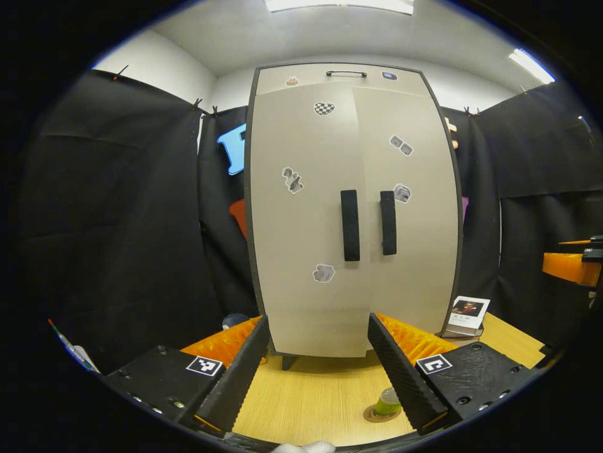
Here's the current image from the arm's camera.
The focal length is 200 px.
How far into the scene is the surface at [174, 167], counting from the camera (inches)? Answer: 31.6 inches
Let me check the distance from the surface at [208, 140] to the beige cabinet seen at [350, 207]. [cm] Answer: 106.0 centimeters
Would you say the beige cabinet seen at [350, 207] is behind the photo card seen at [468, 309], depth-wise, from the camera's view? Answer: no
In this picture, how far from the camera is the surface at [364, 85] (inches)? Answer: 14.9 inches
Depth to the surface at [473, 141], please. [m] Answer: 0.783 meters
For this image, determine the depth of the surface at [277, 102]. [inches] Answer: 14.9 inches
